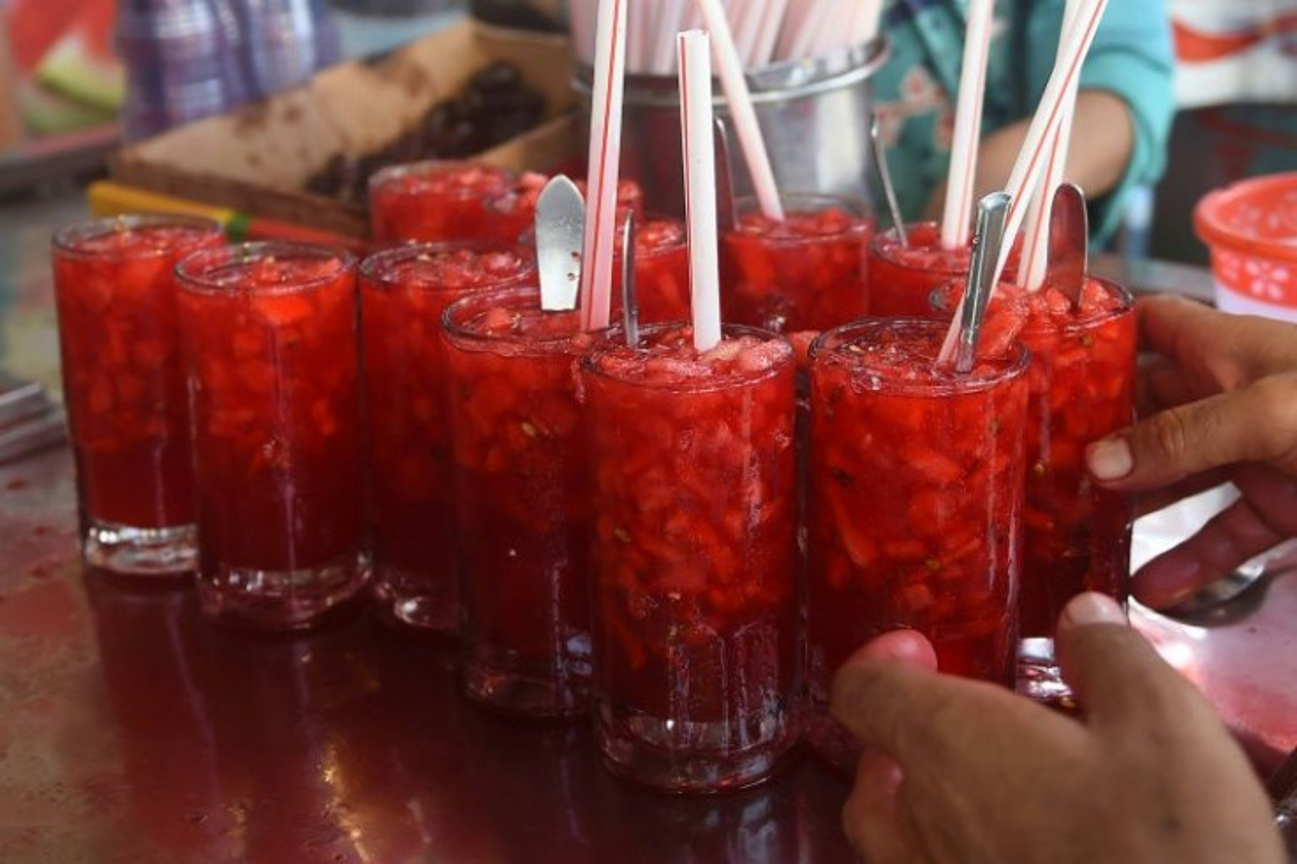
The distance from the camera to the metal spoon at pixel (x=980, y=275) is 68.6 cm.
The object referred to as the red fruit drink at pixel (x=695, y=558) is roughly 14.2 cm long.
The vector from the cardboard box at pixel (x=348, y=124) to the red fruit drink at pixel (x=695, y=558) has a length of 81.1 cm.
Edge to edge, the red fruit drink at pixel (x=695, y=558) spans 6.2 cm.
From the white plastic straw at pixel (x=698, y=186) to the metal spoon at pixel (x=980, y=275) it is 8.7 cm.
Looking at the cardboard box and the red fruit drink at pixel (x=695, y=558), the camera sits closer to the red fruit drink.
